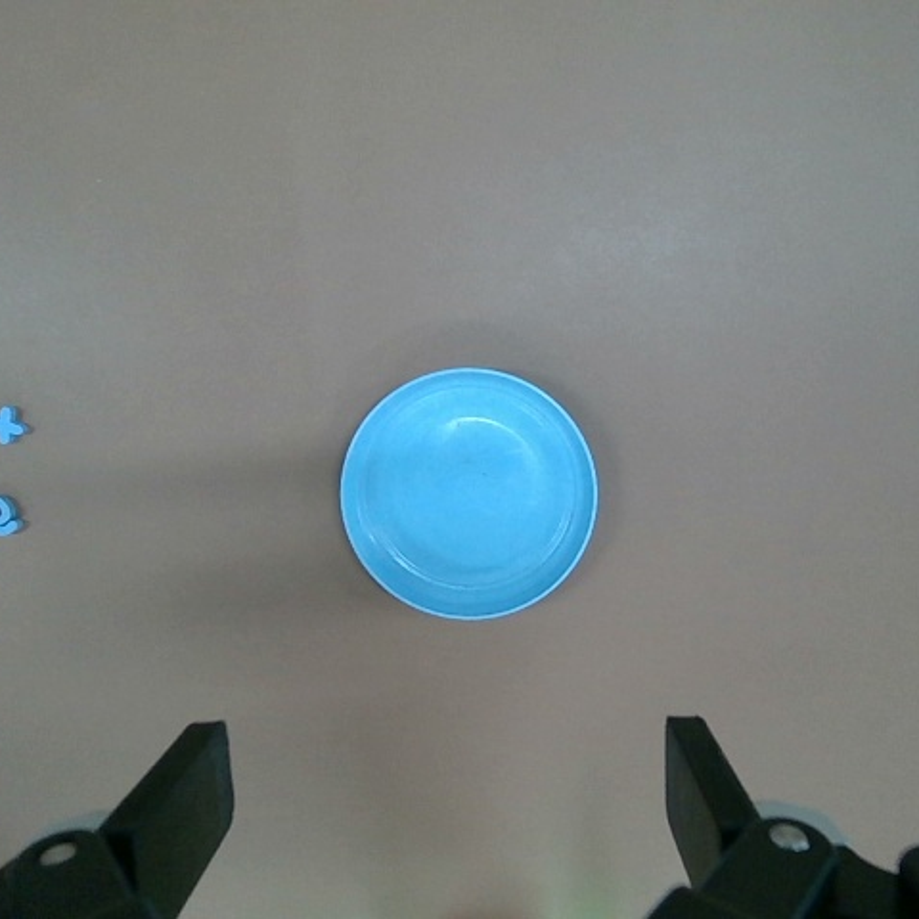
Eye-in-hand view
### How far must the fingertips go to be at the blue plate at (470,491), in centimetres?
42.8

